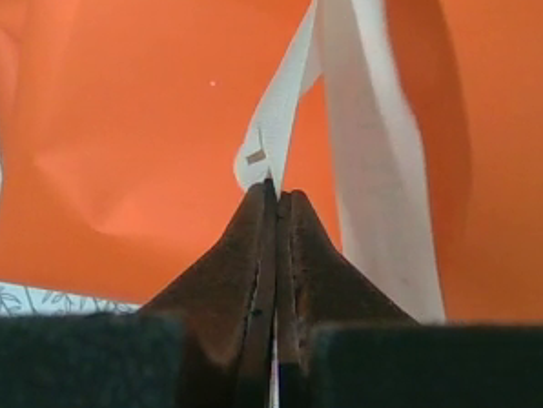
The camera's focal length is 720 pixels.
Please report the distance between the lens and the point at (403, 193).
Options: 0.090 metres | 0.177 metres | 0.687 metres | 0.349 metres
0.177 metres
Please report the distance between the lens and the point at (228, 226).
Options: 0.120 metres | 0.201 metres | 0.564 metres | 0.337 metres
0.120 metres
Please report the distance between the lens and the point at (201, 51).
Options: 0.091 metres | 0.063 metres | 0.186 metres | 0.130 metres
0.186 metres
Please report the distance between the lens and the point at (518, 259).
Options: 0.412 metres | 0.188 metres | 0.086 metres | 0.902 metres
0.188 metres
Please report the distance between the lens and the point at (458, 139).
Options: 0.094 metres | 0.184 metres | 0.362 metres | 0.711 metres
0.184 metres
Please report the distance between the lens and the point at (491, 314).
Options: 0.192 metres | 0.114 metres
0.192 metres
